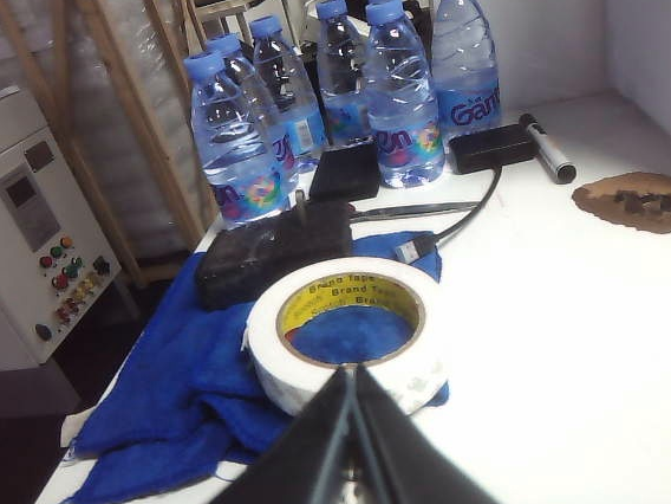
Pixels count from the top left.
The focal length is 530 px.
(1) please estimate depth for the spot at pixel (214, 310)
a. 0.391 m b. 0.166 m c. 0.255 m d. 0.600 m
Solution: a
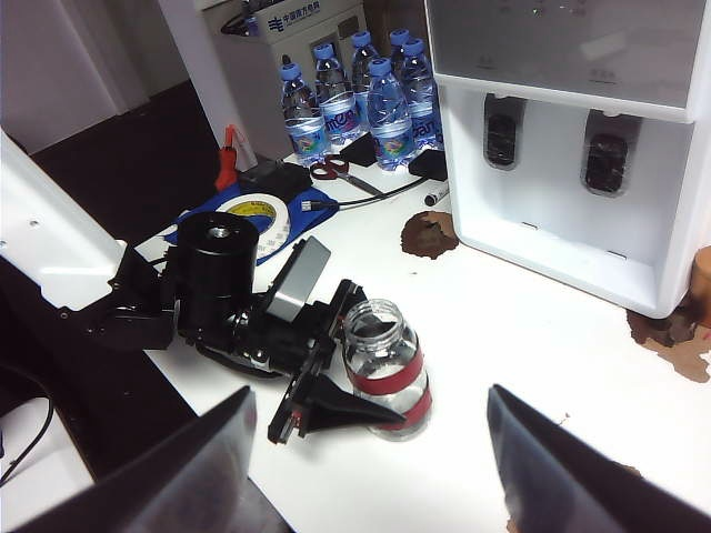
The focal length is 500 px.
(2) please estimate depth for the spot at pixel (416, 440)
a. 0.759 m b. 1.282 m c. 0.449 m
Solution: c
